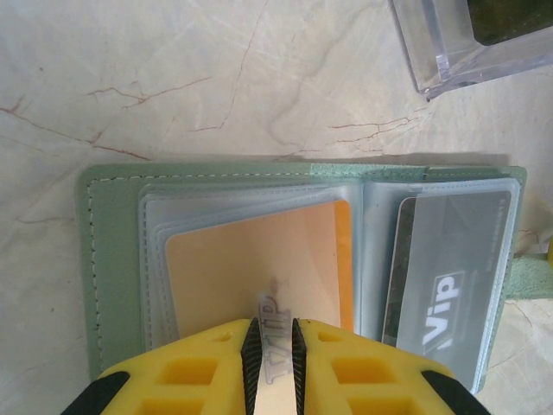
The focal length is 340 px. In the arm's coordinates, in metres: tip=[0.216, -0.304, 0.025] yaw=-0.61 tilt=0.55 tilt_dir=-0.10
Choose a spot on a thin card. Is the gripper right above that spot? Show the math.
Thin card: pixel (270, 309)
Spot straight below the gripper: (265, 328)
Gap right in the picture: about 0.001 m
Gap up in the picture: about 0.006 m
Picture right, in the arm's axes = (cos(yaw), sin(yaw)) = (cos(-0.61), sin(-0.61)) = (0.820, -0.573)
Picture up, in the arm's axes = (-sin(yaw), cos(yaw)) = (0.573, 0.820)
Move = gap right * picture right + gap up * picture up = 0.001 * (0.820, -0.573) + 0.006 * (0.573, 0.820) = (0.004, 0.004) m
Target = tip + move = (0.216, -0.304) + (0.004, 0.004) = (0.220, -0.300) m
Length of the move = sqrt(0.004^2 + 0.004^2) = 0.006 m
Lined up (within 0.02 m)? 0.006 < 0.02, so yes
